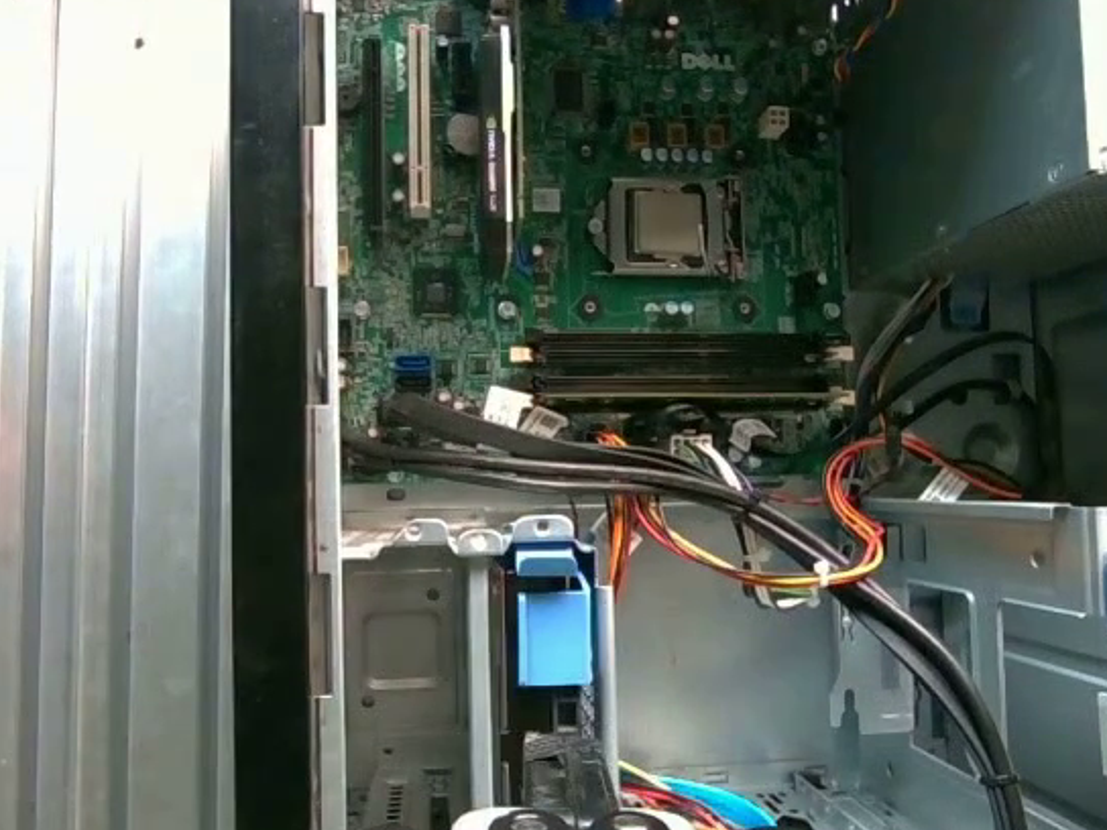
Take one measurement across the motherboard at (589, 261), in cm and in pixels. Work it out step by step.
Actual size ≈ 19.6 cm
Endpoints: (589, 412), (591, 4)
Size in pixels = √((591 - 589)² + (412 - 4)²) = 408 px
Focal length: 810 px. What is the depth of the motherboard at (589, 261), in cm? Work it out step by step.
Distance = focal length · actual size / size in pixels = 810 · 19.6 / 408 = 38.9 cm
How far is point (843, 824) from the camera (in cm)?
33.2
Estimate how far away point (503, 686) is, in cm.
22.8
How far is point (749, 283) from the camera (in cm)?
38.3
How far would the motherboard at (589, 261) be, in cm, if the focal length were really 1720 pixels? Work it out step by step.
Distance = focal length · actual size / size in pixels = 1720 · 19.6 / 408 = 82.6 cm
